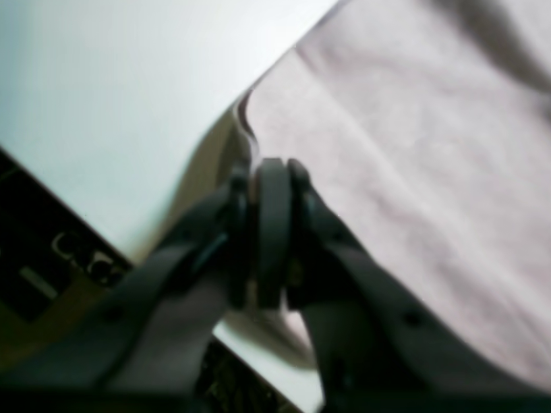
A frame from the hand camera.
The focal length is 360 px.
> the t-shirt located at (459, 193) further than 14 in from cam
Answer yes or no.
no
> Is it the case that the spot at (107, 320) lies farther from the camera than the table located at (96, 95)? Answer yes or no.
no
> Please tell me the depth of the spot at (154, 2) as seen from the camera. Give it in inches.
5.3 in
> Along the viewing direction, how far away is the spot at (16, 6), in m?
0.120 m
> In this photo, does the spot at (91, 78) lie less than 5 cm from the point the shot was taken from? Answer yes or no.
no
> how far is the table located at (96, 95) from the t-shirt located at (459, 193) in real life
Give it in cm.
16.6 cm
